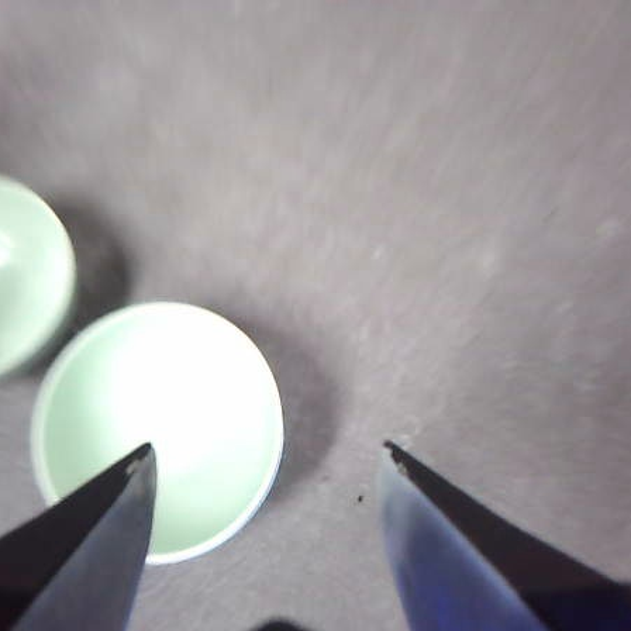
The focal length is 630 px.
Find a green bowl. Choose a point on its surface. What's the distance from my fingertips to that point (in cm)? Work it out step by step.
Where the fingertips would meet: at (268, 458), depth: about 13.4 cm
Green bowl: at (165, 373), depth: about 41.0 cm
Forward = object depth - fingertip depth = 41.0 - 13.4 = 27.6 cm
Right of the fingertips: about -6.7 cm
Down from the fingertips: about -0.1 cm
Straight-line distance = sqrt(forward^2 + right^2 + down^2) = sqrt(27.6^2 + (-6.7)^2 + (-0.1)^2) = 28.4 cm
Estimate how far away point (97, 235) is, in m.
0.454
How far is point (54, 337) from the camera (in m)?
0.403
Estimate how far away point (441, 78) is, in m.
0.482
